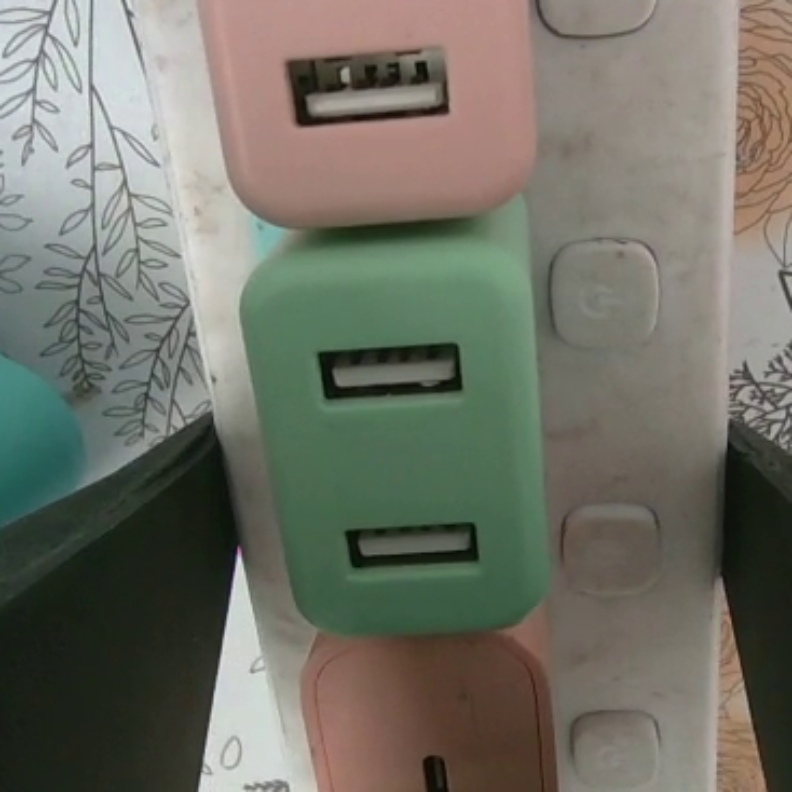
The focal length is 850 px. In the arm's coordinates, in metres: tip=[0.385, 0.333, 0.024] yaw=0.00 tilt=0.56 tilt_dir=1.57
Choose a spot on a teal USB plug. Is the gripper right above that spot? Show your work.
Teal USB plug: at (391, 350)
Going straight down, the gripper lands at: (484, 435)
Offset right in the image ≈ -0.009 m
Offset up in the image ≈ 0.034 m
Image right, in the arm's axes = (cos(yaw), sin(yaw)) = (cos(0.00), sin(0.00)) = (1.000, 0.000)
Image up, in the arm's axes = (-sin(yaw), cos(yaw)) = (0.000, 1.000)
Move = offset right × image right + offset up × image up = -0.009 × (1.000, 0.000) + 0.034 × (0.000, 1.000) = (-0.009, 0.034) m
New position = tip + move = (0.385, 0.333) + (-0.009, 0.034) = (0.376, 0.367) m
Length of the move = √((-0.009)² + 0.034²) = 0.035 m
Lined up (within 0.02 m)? 0.035 ≥ 0.02, so no
